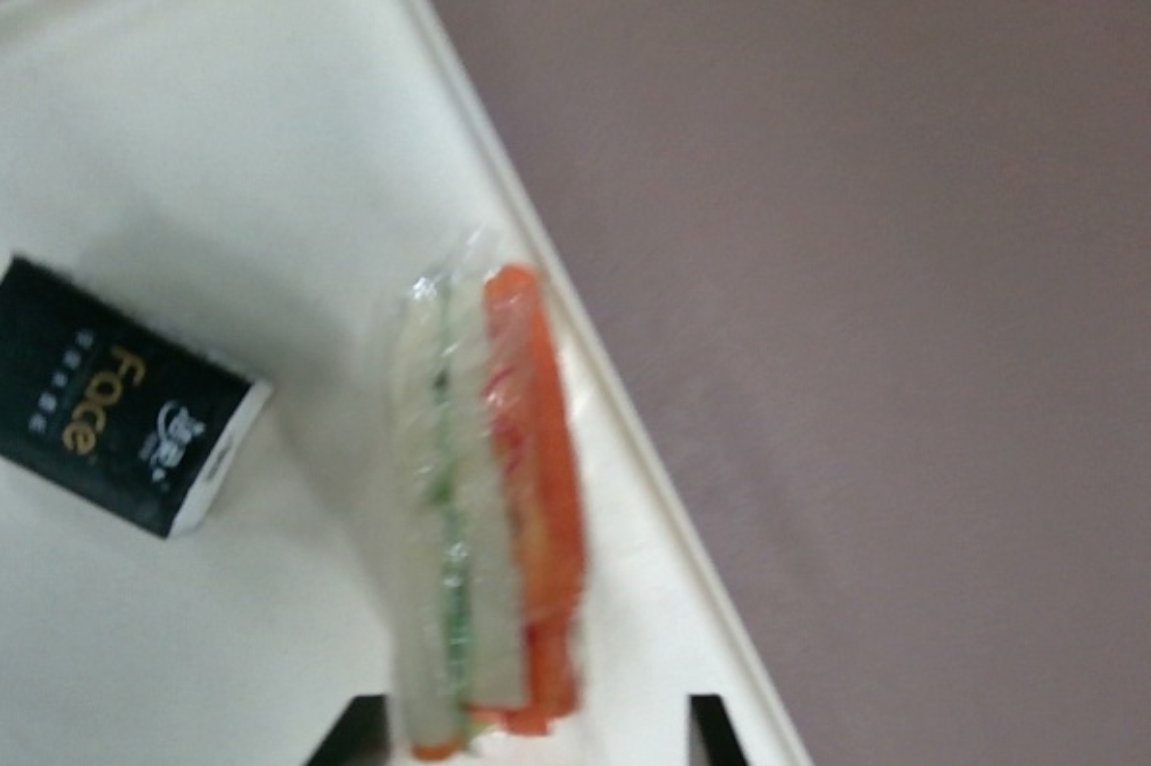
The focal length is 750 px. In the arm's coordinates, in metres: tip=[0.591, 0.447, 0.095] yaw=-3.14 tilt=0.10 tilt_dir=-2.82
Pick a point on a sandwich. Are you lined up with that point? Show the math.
Sandwich: at (479, 562)
Spot straight below the gripper: (543, 719)
Error right in the picture ≈ -0.013 m
Error up in the picture ≈ 0.030 m
Picture right, in the arm's axes = (cos(yaw), sin(yaw)) = (cos(-3.14), sin(-3.14)) = (-1.000, -0.002)
Picture up, in the arm's axes = (-sin(yaw), cos(yaw)) = (0.002, -1.000)
Move = error right × picture right + error up × picture up = -0.013 × (-1.000, -0.002) + 0.030 × (0.002, -1.000) = (0.013, -0.030) m
Target = tip + move = (0.591, 0.447) + (0.013, -0.030) = (0.604, 0.417) m
Distance to move = √(0.013² + (-0.030)²) = 0.033 m
Lined up (within 0.02 m)? 0.033 ≥ 0.02, so no
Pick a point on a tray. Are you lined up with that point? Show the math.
Tray: at (138, 635)
Spot straight below the gripper: (543, 719)
Error right in the picture ≈ -0.131 m
Error up in the picture ≈ -0.010 m (measured in the arm's xy plane; from this camera angle, the point appears above the landing spot)
Picture right, in the arm's axes = (cos(yaw), sin(yaw)) = (cos(-3.14), sin(-3.14)) = (-1.000, -0.002)
Picture up, in the arm's axes = (-sin(yaw), cos(yaw)) = (0.002, -1.000)
Move = error right × picture right + error up × picture up = -0.131 × (-1.000, -0.002) + (-0.010) × (0.002, -1.000) = (0.131, 0.010) m
Target = tip + move = (0.591, 0.447) + (0.131, 0.010) = (0.722, 0.457) m
Distance to move = √(0.131² + 0.010²) = 0.131 m
Lined up (within 0.02 m)? 0.131 ≥ 0.02, so no
